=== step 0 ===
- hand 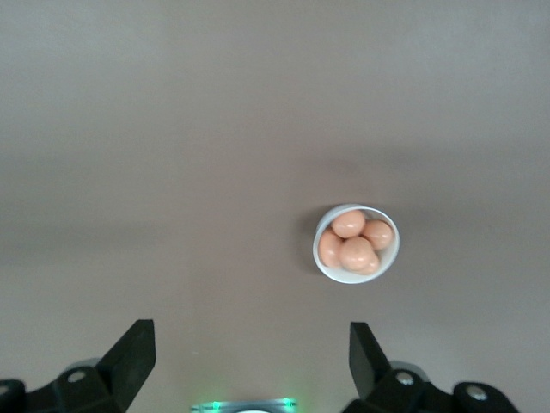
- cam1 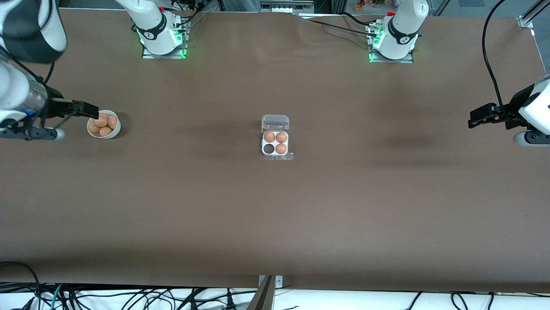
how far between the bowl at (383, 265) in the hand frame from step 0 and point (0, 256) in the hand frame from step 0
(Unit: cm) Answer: 55.0cm
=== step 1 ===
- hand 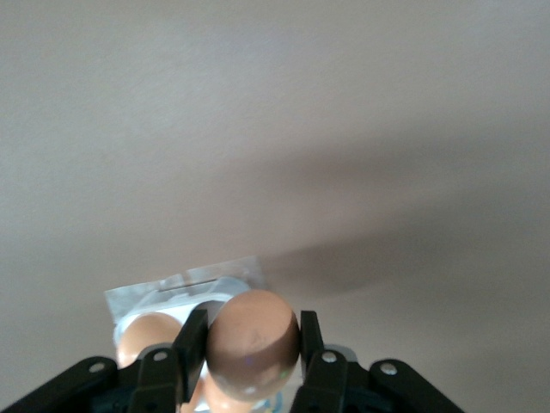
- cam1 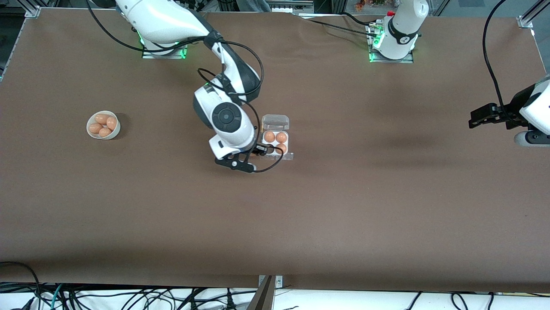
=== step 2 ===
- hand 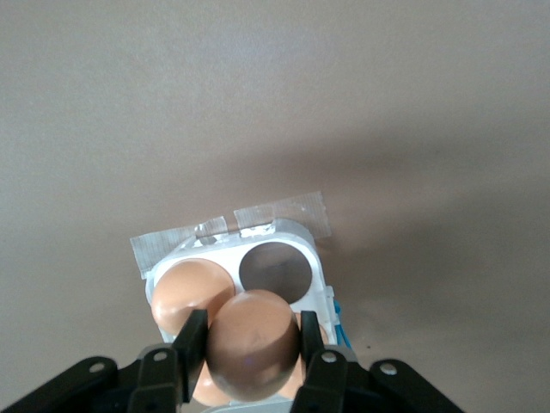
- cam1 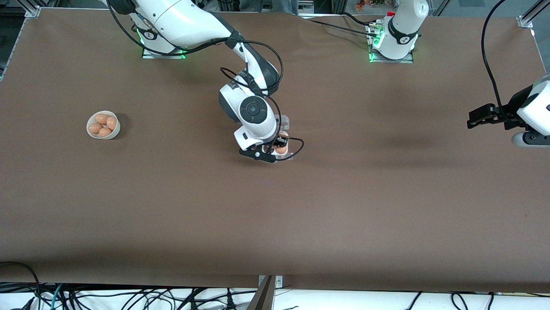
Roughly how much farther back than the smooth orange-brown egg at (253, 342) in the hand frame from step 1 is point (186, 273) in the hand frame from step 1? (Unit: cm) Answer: 12.4cm
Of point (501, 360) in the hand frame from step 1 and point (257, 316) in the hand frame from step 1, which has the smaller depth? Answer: Point (257, 316) in the hand frame from step 1
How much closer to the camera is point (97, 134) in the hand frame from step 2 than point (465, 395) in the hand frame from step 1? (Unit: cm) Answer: 6.8cm
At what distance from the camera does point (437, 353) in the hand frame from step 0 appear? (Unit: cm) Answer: 59.5cm
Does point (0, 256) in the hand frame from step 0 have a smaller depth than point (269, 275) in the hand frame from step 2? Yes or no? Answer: No
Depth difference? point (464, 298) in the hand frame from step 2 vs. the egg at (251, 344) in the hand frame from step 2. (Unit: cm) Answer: 8.4cm
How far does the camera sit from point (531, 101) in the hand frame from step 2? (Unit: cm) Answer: 18.6cm
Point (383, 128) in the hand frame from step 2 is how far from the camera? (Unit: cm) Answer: 19.4cm
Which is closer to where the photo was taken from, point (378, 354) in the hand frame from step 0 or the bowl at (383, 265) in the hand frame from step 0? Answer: Point (378, 354) in the hand frame from step 0
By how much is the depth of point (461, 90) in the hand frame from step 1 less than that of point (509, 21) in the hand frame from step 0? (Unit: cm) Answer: 18.8cm
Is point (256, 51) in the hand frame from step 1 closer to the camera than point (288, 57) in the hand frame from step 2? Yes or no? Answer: No
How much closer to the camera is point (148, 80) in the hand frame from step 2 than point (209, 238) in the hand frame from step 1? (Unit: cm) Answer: 5.9cm
